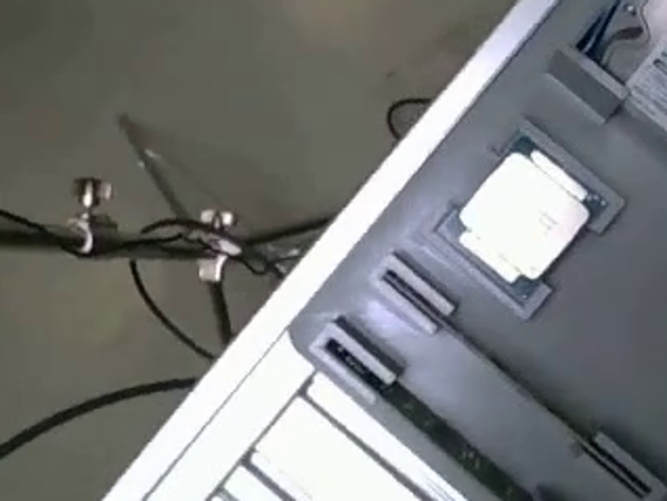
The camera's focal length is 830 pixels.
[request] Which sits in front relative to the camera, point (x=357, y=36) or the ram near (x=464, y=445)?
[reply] The ram near (x=464, y=445)
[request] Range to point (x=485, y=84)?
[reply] Approximately 0.354 m
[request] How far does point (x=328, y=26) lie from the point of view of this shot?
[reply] Approximately 1.260 m
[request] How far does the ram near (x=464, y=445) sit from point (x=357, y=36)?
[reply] Approximately 0.999 m
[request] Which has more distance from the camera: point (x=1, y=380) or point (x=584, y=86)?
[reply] Point (x=1, y=380)
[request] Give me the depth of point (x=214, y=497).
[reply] Approximately 0.372 m
